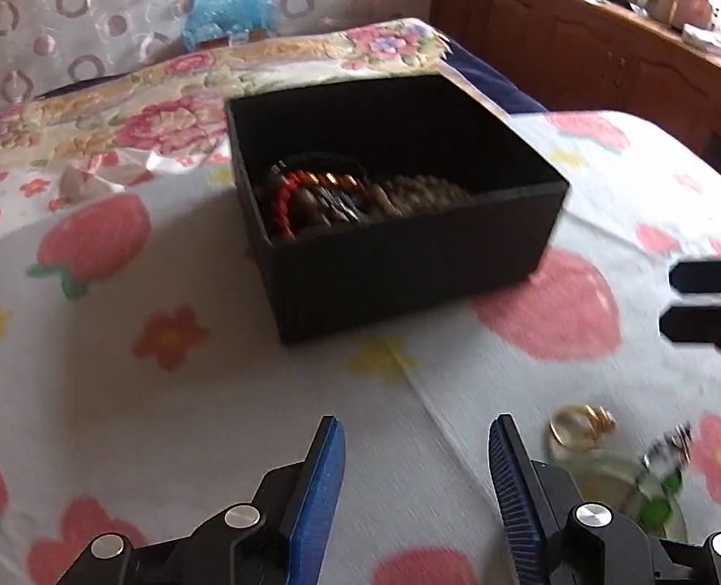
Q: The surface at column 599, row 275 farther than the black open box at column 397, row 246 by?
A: ~2.2 inches
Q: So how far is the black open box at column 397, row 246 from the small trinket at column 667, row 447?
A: ~5.3 inches
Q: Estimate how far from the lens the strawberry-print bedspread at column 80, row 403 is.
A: ~6.5 inches
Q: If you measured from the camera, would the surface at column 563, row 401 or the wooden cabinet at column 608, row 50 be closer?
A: the surface at column 563, row 401
